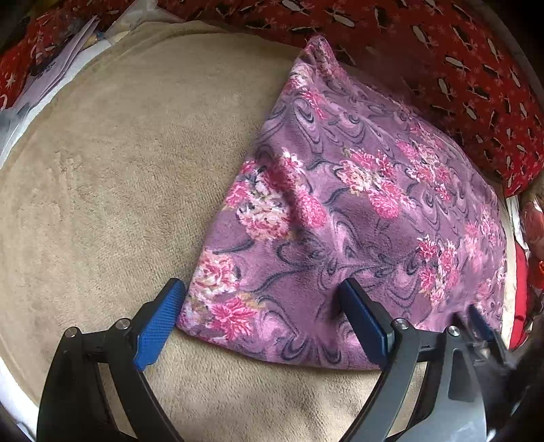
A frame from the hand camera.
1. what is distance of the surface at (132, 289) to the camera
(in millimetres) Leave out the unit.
115
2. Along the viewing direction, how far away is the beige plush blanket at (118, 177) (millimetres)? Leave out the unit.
140
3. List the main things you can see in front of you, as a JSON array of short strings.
["purple floral cloth", "beige fabric surface", "dark red patterned fabric", "black gripper fingers with blue tips"]
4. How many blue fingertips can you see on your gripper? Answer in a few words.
Two blue tips
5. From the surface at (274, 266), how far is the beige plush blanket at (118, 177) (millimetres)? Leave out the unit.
142
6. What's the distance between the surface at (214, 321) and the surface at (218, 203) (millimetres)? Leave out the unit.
79
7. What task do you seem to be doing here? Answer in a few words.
Handling or folding cloth
